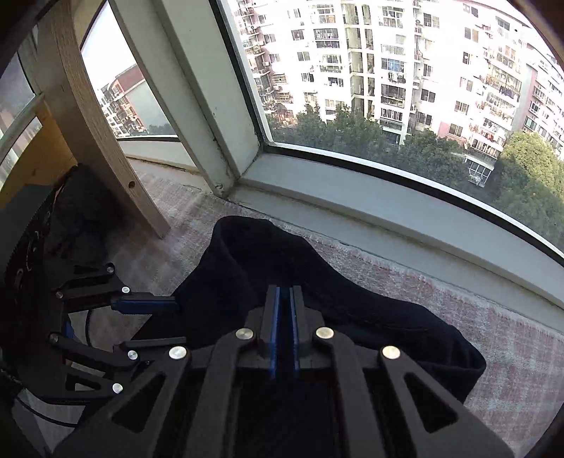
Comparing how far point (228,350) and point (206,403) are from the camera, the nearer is point (206,403).
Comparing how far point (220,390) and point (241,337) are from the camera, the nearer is point (220,390).
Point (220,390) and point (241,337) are twenty-six millimetres apart.
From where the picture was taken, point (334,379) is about fifty millimetres away.
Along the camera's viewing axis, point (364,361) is fifty-nine millimetres out.
